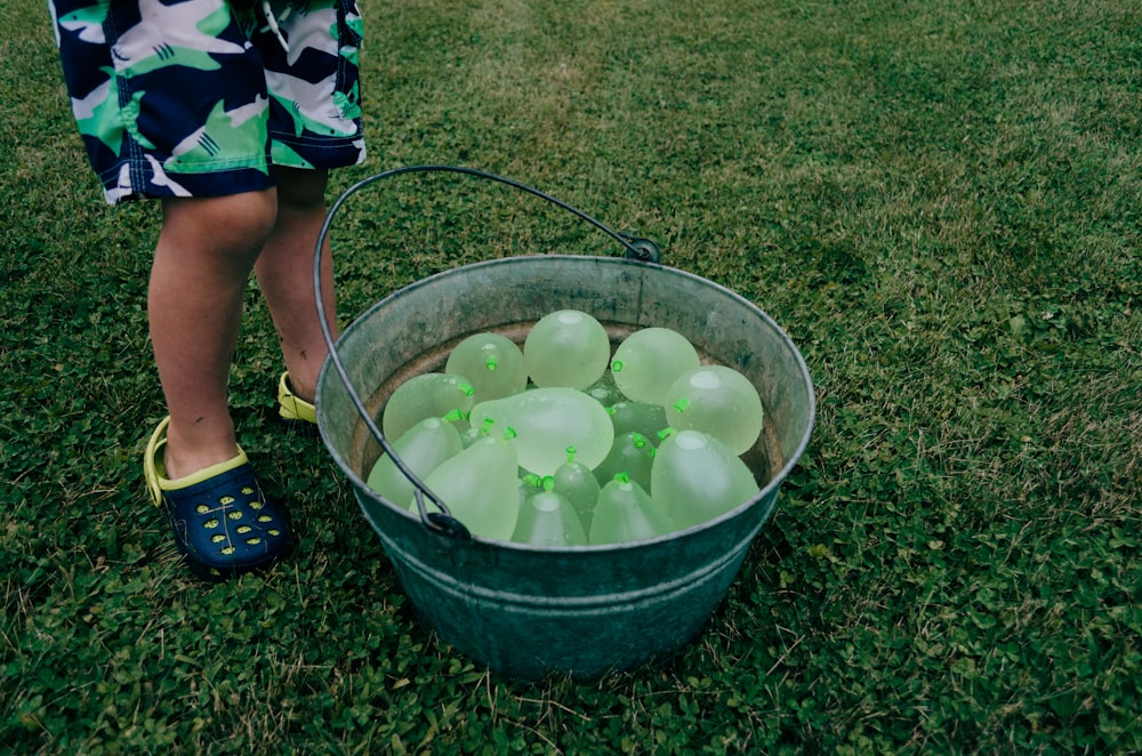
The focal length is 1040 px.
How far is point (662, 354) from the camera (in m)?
1.03
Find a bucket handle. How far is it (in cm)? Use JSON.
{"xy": [327, 332], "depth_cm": 76.6}
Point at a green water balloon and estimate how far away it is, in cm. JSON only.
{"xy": [551, 426], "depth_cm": 93.0}
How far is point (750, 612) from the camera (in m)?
0.98
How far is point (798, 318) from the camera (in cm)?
137.8
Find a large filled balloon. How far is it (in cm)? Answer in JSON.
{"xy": [567, 350], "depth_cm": 103.4}
